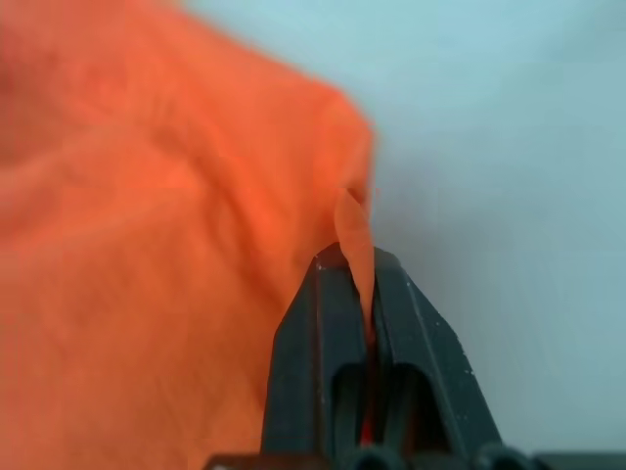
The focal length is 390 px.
Input: What's the range from the camera to point (384, 420)?
[A] 3.3cm
[B] 24.2cm
[C] 12.5cm
[D] 6.4cm
Output: [D] 6.4cm
Input: What's the range from the camera to point (344, 258)?
[A] 2.0cm
[B] 4.9cm
[C] 3.2cm
[D] 7.5cm
Output: [D] 7.5cm
Input: What's the range from the camera to point (364, 246)?
[A] 7.6cm
[B] 4.4cm
[C] 2.6cm
[D] 13.0cm
Output: [A] 7.6cm
Input: What's the range from the camera to point (55, 53)?
[A] 25.2cm
[B] 16.2cm
Output: [B] 16.2cm
Input: What's the range from the camera to point (450, 360)?
[A] 12.2cm
[B] 6.1cm
Output: [B] 6.1cm
